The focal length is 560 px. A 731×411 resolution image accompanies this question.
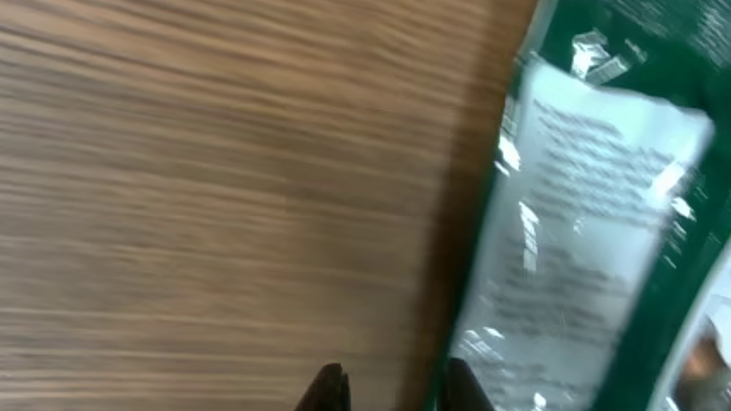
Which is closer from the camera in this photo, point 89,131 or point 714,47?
point 89,131

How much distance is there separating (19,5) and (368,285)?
96mm

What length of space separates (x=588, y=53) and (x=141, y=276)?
0.409ft

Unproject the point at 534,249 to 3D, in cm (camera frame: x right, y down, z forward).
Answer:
(4.7, 1.2, 15.1)

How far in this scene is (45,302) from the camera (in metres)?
0.12

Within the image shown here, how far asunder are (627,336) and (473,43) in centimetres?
9.7

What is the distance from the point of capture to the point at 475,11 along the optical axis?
14.0 centimetres

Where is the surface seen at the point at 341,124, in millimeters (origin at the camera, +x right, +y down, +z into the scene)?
(-6, -20, 134)

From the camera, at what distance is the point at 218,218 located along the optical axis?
129 millimetres

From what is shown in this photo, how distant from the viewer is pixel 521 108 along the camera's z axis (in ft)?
0.47

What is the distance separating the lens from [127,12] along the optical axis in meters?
0.12

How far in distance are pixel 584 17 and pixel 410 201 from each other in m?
0.07

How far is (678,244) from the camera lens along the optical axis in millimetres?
158

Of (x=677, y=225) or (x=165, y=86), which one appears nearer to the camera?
(x=165, y=86)

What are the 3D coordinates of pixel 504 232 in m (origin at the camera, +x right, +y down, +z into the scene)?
(0.038, 0.007, 0.149)

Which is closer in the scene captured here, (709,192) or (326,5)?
(326,5)

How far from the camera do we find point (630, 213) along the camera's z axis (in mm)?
154

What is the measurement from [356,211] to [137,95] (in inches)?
2.20

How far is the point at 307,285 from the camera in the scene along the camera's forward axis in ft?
0.46

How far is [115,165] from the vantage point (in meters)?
0.12

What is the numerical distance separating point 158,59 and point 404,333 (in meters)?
0.09
